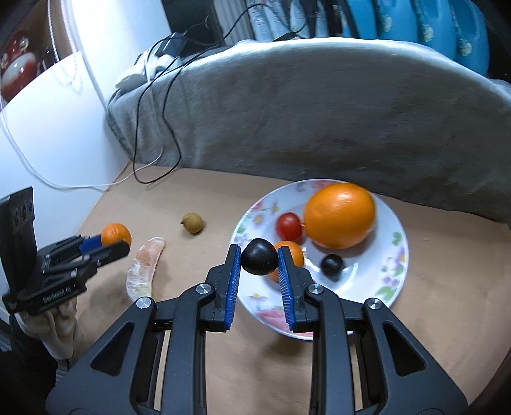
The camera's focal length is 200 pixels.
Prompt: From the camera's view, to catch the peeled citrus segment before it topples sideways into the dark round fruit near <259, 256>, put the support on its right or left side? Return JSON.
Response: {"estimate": "right"}

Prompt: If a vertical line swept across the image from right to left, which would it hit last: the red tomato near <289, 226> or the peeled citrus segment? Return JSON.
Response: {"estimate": "the peeled citrus segment"}

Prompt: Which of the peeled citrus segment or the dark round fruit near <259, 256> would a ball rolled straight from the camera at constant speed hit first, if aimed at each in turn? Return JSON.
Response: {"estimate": "the dark round fruit"}

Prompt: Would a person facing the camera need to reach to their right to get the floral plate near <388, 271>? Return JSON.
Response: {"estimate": "no"}

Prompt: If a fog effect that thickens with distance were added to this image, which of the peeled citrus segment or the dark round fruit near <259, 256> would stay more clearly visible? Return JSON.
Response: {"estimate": "the dark round fruit"}

